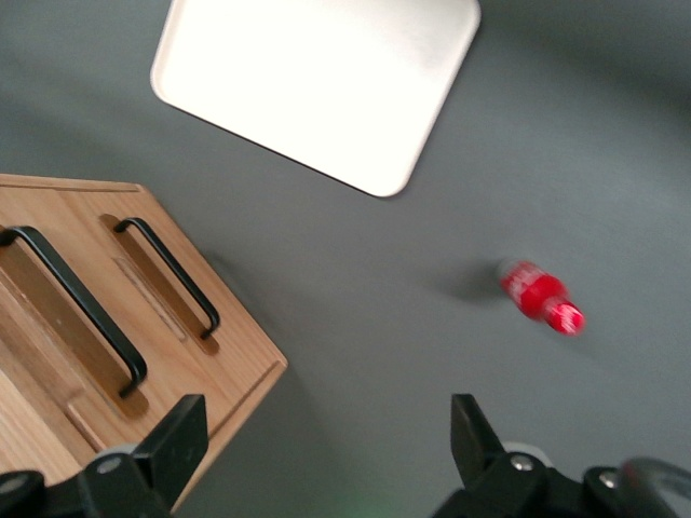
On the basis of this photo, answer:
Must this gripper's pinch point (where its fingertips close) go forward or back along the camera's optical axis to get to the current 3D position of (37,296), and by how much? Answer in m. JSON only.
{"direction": "forward", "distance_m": 0.182}

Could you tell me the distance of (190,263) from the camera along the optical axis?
1.889 ft

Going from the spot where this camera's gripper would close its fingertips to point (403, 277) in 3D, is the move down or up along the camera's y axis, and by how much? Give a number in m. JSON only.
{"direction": "up", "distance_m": 0.028}

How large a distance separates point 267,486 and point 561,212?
23.64 inches

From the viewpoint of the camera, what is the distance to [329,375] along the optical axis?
24.19 inches

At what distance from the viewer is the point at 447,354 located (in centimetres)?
58.2

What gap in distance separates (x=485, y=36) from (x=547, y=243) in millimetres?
272

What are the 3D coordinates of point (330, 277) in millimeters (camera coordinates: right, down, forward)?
(-28, 26, 590)

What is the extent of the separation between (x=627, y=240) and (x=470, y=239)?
0.639 feet

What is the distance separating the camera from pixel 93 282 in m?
0.406

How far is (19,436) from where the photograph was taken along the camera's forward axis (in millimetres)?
274

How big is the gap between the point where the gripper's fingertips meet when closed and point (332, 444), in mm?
529

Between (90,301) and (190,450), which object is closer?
(190,450)

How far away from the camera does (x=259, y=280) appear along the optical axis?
60.8 centimetres

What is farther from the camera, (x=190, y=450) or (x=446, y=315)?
(x=446, y=315)

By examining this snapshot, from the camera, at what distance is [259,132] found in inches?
22.44

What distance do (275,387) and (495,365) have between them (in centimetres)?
32.2

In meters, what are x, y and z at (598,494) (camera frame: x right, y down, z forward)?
(0.052, 0.050, 0.087)

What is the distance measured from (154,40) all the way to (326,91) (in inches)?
10.10

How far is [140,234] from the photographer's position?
0.518 metres

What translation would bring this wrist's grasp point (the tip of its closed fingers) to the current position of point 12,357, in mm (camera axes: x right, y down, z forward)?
(-229, 16, 136)

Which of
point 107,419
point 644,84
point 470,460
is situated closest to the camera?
point 470,460

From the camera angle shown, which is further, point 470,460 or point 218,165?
point 218,165

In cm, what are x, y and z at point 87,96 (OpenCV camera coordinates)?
(-38.5, -23.9, 60.4)

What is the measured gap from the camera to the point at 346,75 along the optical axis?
542mm

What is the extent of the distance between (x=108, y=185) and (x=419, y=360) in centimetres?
48.3

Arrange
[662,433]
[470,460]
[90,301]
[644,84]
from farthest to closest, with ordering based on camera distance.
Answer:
1. [662,433]
2. [644,84]
3. [90,301]
4. [470,460]
